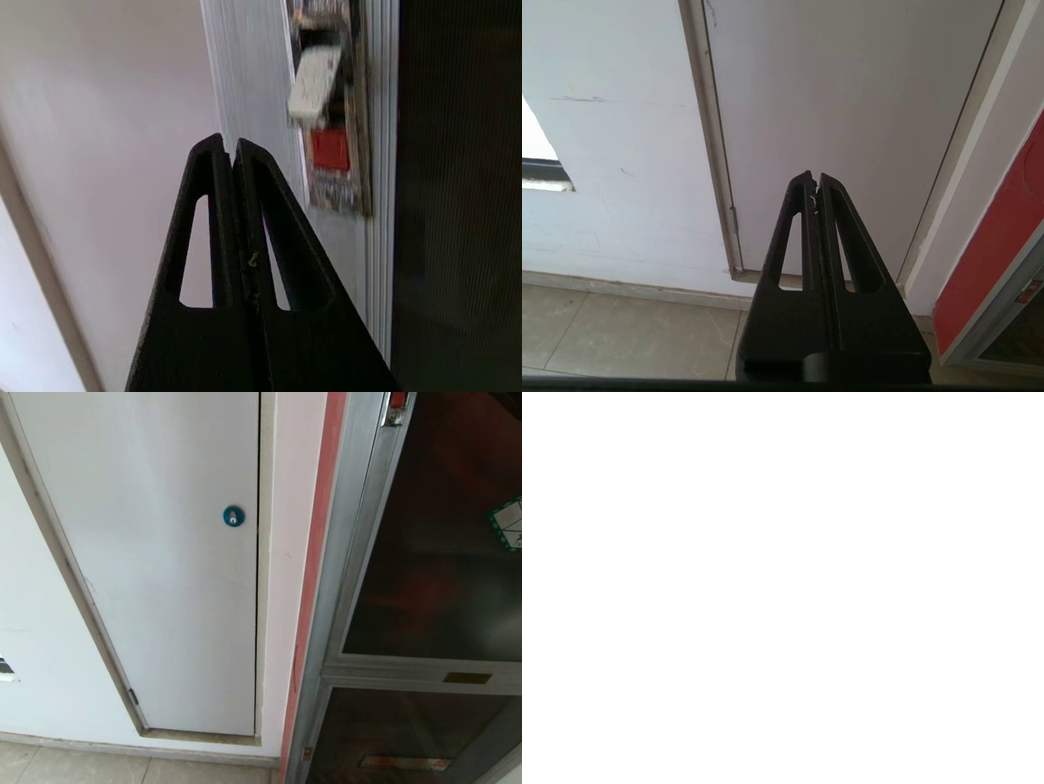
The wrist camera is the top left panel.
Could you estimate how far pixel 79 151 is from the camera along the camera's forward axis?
67.5cm

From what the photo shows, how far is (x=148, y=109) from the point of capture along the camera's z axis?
1.827 ft

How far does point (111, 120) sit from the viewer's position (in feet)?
1.974

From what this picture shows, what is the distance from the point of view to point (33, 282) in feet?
3.101

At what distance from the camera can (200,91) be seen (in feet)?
1.652

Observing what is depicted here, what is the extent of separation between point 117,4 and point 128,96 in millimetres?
104

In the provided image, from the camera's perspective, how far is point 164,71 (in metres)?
0.513

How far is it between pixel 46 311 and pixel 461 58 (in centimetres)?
88.7

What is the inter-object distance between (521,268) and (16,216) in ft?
2.471

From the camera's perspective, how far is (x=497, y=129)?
0.405 meters

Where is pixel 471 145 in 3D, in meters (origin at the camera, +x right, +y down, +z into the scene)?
(0.157, -0.039, 0.421)

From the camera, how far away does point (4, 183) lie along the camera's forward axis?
0.828 metres

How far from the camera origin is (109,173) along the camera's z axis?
66.3 centimetres

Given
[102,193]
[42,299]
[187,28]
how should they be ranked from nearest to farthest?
[187,28]
[102,193]
[42,299]

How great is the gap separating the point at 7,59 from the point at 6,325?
0.769 m

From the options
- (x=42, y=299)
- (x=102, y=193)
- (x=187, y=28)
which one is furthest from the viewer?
(x=42, y=299)

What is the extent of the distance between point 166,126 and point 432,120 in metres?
0.270

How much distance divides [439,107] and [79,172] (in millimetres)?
485

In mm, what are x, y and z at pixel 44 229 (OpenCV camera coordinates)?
(-379, 60, 869)

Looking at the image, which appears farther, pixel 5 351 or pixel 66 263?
pixel 5 351

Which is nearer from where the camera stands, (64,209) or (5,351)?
(64,209)

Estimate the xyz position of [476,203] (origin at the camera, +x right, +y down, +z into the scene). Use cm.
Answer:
(16.9, 0.6, 44.6)

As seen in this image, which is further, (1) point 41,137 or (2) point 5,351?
(2) point 5,351
